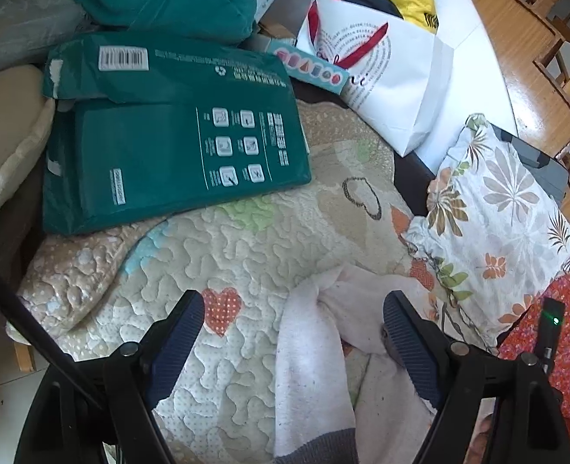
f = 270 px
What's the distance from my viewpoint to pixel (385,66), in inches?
About 18.5 inches
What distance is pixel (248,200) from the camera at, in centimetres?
About 32.6 centimetres
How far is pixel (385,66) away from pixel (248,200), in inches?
About 17.3 inches
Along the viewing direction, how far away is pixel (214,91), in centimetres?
About 26.7 centimetres
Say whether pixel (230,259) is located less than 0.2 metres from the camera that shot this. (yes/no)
No
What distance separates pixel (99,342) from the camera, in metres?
About 0.163 metres
